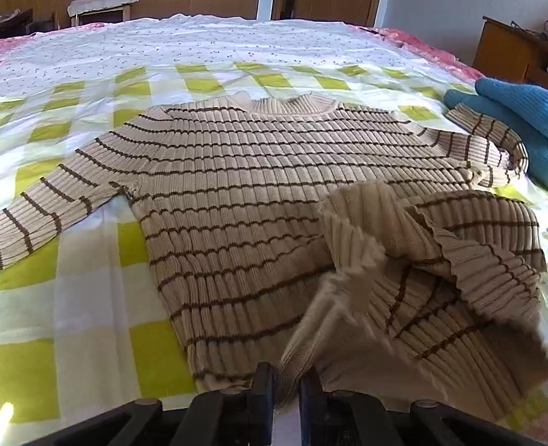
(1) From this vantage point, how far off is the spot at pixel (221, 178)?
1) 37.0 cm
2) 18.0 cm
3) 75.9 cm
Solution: 1
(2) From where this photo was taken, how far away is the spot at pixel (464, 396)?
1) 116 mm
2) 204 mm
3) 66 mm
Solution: 2
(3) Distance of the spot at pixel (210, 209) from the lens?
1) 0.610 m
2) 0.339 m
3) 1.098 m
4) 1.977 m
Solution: 2
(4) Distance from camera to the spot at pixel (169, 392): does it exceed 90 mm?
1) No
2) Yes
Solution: 2
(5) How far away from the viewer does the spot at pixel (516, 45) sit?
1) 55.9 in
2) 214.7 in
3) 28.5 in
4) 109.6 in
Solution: 1
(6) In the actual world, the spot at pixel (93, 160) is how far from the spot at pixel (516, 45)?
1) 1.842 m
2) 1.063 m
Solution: 1
